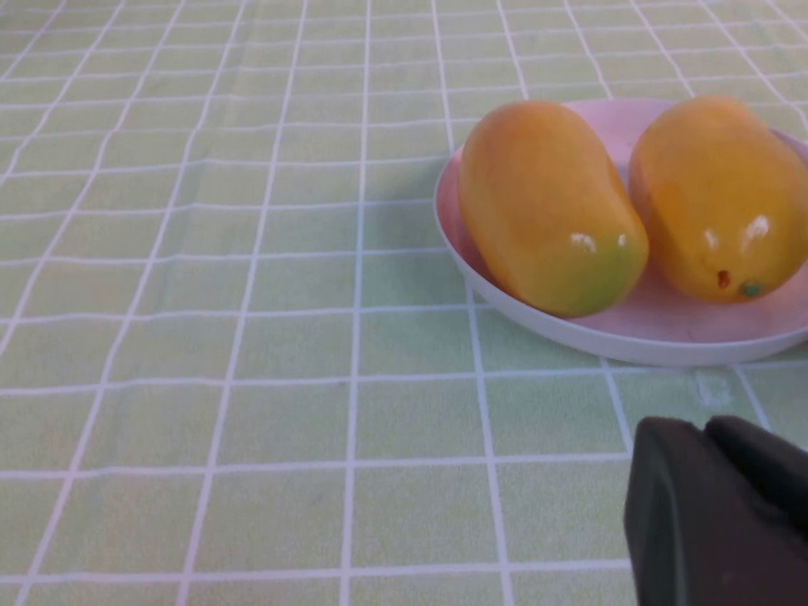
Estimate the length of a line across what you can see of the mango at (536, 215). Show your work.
Actual size ≈ 5.9 cm
Opposite edges: (477, 245), (617, 175)
Apparent size = sqrt((617 - 477)^2 + (245 - 175)^2) = 157 px
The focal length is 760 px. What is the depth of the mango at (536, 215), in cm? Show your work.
Distance = focal length * actual size / apparent size = 760 * 5.9 / 157 = 28.6 cm
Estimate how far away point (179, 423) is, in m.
0.280
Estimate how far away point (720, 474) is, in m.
0.092
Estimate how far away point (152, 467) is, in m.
0.266
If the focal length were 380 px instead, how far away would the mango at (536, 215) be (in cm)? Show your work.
Distance = focal length * actual size / apparent size = 380 * 5.9 / 157 = 14.3 cm
